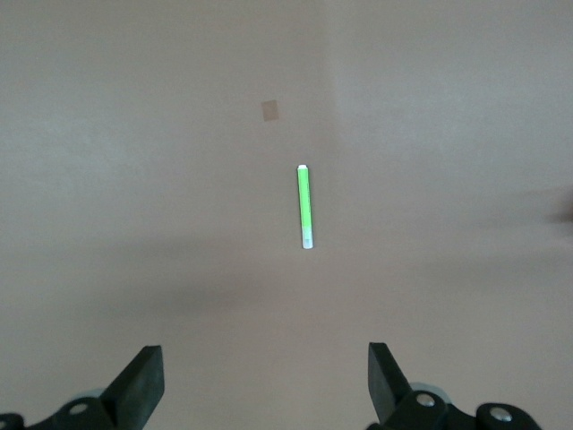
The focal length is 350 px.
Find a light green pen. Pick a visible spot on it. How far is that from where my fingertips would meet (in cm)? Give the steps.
Where the fingertips would meet: at (267, 350), depth ≈ 16.4 cm
Light green pen: at (303, 170), depth ≈ 54.2 cm
Ahead = object depth - fingertip depth = 54.2 - 16.4 = 37.8 cm
Right of the fingertips ≈ 3.2 cm
Down from the fingertips ≈ -13.7 cm
Straight-line distance = √(ahead² + right² + down²) = √(37.8² + 3.2² + (-13.7)²) = 40.3 cm
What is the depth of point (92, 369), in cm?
60.3
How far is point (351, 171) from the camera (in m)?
0.548
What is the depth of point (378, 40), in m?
0.520
